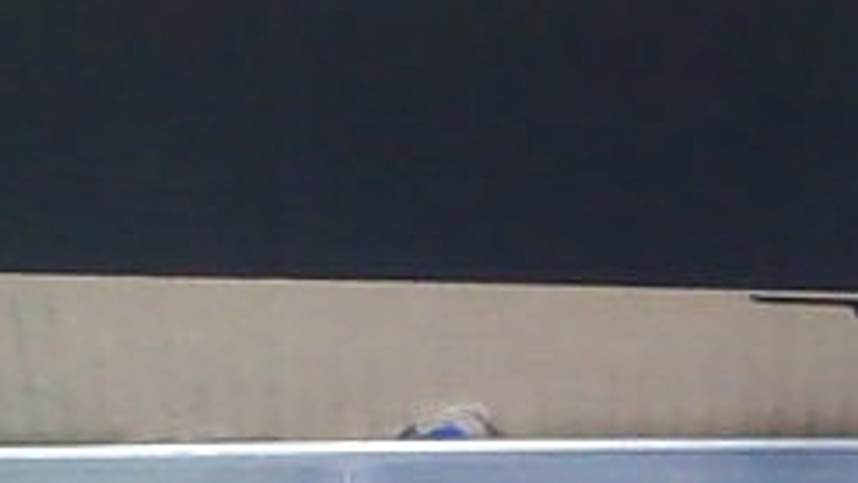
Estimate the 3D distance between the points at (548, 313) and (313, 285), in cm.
4.1
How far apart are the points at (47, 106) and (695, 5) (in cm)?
10.7
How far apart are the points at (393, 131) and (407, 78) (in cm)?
1.1
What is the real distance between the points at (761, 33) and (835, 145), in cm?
2.5
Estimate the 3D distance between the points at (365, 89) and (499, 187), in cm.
2.9
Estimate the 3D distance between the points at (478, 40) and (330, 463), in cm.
9.3
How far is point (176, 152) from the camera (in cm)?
28.5
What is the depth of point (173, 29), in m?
0.273
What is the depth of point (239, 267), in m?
0.298
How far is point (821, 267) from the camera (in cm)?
30.0
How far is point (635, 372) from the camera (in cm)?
31.2
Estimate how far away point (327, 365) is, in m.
0.310
